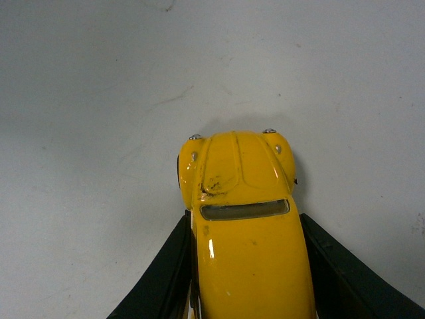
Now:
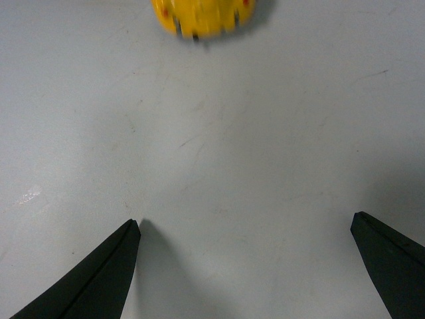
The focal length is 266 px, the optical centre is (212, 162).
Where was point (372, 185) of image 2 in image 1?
out of view
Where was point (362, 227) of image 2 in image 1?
on the gripper
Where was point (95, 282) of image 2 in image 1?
on the gripper
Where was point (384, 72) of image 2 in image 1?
out of view
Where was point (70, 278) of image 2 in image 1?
on the gripper
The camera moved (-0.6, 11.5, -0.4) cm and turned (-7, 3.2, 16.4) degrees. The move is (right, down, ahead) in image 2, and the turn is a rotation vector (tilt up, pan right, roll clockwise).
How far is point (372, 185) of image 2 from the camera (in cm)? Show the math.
In image 1: out of view, so can't triangulate
Depth by eye ≈ 11.1 cm
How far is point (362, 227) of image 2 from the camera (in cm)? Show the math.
In image 1: it moves with the camera, so can't triangulate
Depth by eye ≈ 9.3 cm
